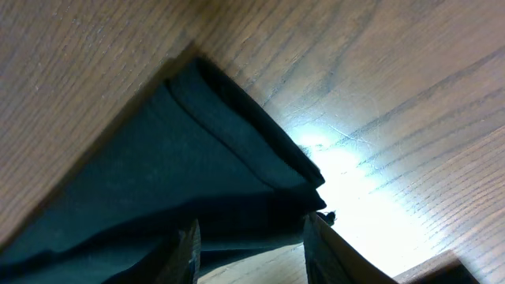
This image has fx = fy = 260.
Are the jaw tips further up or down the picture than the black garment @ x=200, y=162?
In the picture, the jaw tips appear further down.
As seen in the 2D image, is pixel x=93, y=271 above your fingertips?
No.
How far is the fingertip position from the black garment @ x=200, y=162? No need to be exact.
I estimate 9 cm.
